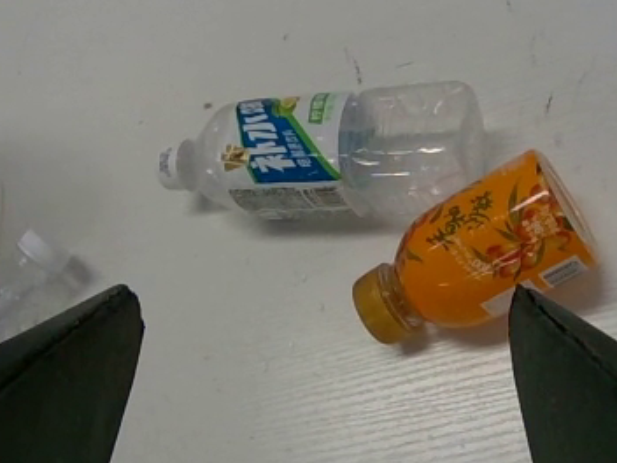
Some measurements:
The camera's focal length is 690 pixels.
the orange bottle lateral offset from jaws ... right: 78 mm
axial distance tip to the orange bottle ... 113 mm
